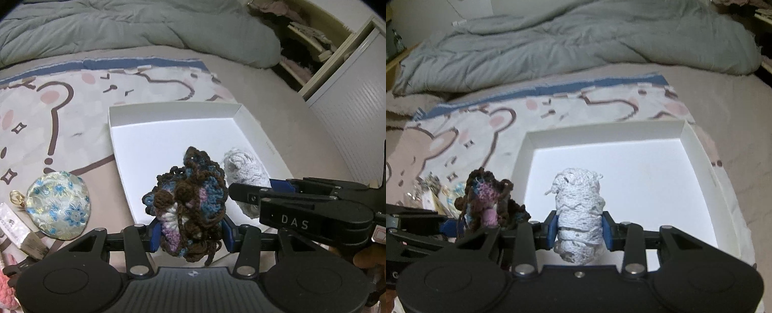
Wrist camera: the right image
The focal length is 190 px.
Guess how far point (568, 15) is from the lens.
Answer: 754 mm
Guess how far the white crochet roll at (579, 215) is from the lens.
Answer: 121 mm
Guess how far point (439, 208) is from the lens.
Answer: 247 mm
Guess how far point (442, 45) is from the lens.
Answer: 640 mm
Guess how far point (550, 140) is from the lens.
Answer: 367 mm
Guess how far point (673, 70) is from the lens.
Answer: 592 mm
